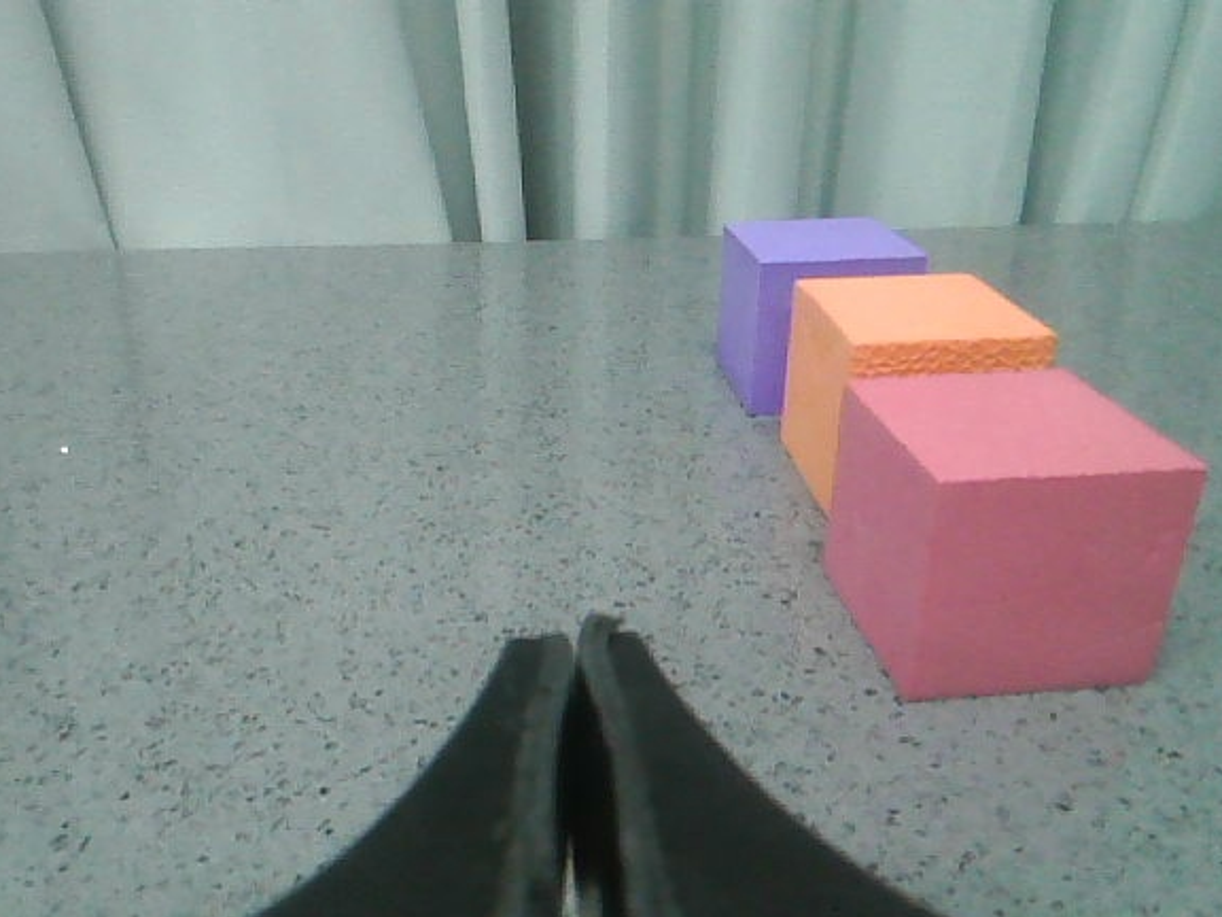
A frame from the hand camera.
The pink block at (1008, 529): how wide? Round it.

Around 8 centimetres.

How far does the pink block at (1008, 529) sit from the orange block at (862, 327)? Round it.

Around 9 centimetres.

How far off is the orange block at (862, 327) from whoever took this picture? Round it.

Around 30 centimetres.

